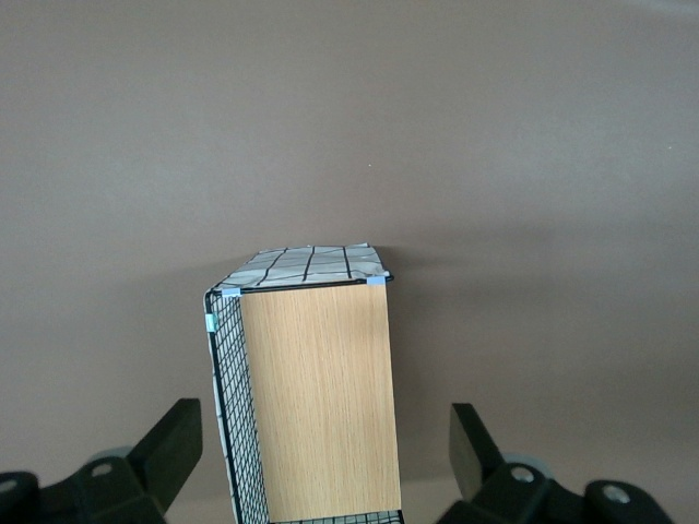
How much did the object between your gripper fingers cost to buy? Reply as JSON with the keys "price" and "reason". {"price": null, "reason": "The photo doesn't show what the object cost."}
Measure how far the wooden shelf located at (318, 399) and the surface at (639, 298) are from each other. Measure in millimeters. 469
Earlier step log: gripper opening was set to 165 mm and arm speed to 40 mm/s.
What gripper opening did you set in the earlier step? The gripper opening was set to 165 mm.
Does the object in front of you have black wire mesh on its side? Yes, there is black wire mesh along its left side.
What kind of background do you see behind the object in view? The background is a plain, greyish-beige surface with soft shadows on it.
